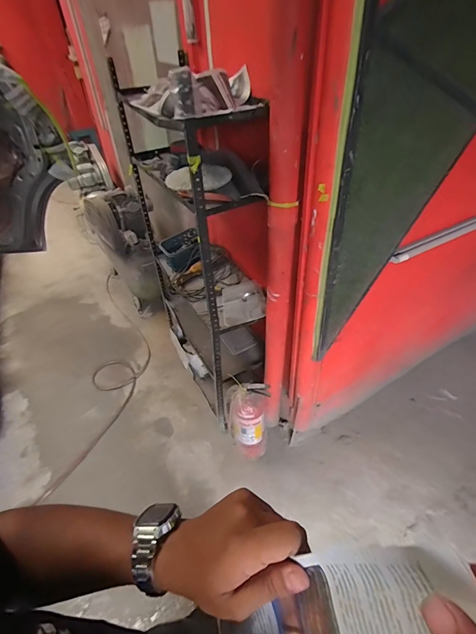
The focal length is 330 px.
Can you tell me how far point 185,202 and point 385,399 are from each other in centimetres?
151.5

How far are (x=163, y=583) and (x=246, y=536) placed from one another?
0.105 meters

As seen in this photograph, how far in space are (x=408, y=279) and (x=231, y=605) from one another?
1.572 m

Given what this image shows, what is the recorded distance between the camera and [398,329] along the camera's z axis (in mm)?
1653

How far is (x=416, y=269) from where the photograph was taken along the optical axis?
60.58 inches

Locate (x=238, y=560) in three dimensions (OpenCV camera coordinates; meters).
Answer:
(0.000, 0.183, 0.250)

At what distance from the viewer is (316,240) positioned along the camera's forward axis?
1018 millimetres

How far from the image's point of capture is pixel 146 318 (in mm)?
2544

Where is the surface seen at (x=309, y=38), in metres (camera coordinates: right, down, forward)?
(0.156, -0.604, 0.722)

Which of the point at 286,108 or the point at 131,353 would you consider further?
the point at 131,353

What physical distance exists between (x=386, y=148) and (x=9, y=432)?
208.7 cm

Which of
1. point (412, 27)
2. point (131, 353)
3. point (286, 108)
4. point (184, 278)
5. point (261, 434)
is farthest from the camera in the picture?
point (131, 353)

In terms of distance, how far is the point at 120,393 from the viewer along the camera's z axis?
1.980 m

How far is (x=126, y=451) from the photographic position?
1735 mm

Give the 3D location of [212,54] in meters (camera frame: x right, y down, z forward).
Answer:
(-0.093, -0.961, 1.217)

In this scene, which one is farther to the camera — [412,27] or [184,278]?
[184,278]

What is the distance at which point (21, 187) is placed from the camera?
6.596 feet

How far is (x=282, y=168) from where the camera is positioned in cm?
93.3

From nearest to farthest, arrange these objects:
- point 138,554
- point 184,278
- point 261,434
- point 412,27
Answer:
point 138,554
point 412,27
point 261,434
point 184,278

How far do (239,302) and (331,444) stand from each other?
87.5 centimetres

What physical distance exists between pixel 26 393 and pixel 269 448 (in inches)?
56.31

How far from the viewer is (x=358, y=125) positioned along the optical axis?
0.776m

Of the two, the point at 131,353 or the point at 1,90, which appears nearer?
the point at 1,90
